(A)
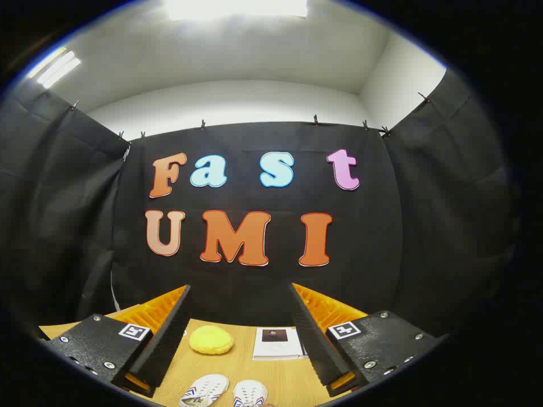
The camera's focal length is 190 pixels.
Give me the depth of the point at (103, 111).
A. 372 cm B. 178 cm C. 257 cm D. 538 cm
B
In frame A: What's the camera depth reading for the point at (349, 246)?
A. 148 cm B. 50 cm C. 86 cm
C
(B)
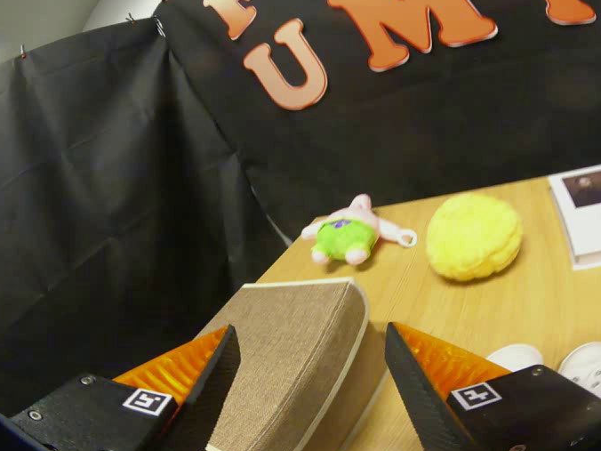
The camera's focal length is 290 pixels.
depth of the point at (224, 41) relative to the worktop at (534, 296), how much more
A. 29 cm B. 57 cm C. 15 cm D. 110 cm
B
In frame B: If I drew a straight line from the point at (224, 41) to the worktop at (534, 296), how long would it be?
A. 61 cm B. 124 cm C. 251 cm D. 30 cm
B
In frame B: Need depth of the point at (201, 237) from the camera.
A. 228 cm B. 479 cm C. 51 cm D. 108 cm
D
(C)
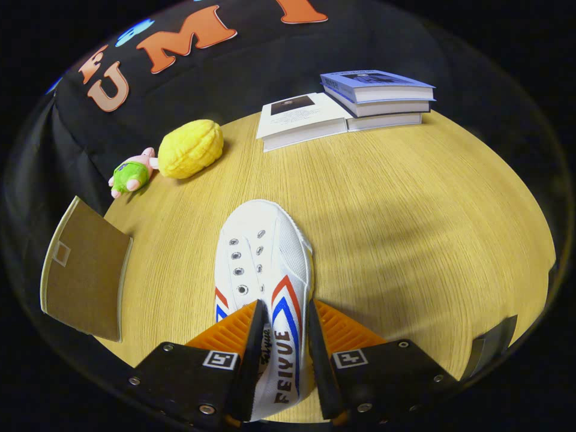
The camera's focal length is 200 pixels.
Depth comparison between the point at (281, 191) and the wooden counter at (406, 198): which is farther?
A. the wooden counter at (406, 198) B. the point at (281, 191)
B
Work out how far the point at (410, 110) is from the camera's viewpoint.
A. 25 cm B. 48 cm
A
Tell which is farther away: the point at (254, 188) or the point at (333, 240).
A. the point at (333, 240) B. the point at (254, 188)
B
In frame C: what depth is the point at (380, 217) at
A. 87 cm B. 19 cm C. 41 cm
B
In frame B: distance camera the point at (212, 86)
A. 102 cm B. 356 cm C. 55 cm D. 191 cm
A
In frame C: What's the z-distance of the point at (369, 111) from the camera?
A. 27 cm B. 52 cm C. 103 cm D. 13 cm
A
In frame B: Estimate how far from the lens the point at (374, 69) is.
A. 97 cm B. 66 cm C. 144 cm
B
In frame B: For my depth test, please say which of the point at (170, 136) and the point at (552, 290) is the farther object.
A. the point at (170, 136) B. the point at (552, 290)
A
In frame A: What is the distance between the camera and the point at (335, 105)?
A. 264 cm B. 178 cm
B
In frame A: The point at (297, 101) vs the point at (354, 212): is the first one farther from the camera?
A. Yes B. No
A
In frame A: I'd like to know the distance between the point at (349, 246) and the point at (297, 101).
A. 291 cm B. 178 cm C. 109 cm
B
